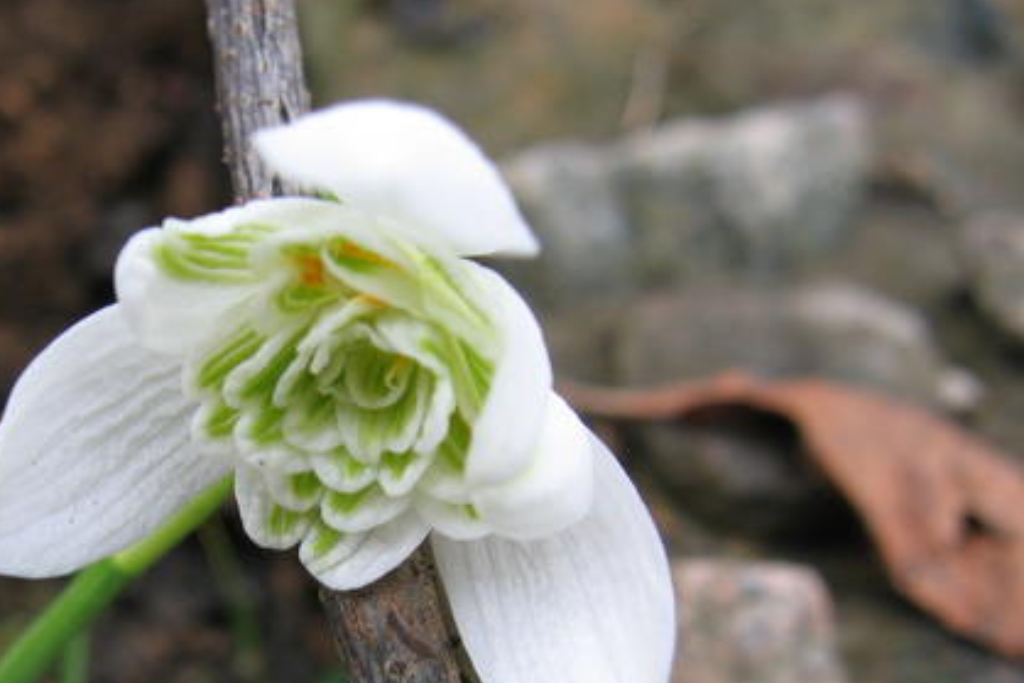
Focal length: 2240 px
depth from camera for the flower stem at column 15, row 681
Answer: about 15.3 cm
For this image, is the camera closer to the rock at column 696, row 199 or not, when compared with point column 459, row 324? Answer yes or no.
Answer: no
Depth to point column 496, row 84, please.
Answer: about 28.6 cm
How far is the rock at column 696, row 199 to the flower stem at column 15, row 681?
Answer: about 12.4 cm
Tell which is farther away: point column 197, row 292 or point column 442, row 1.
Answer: point column 442, row 1
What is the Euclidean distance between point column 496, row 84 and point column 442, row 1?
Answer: about 2.2 cm
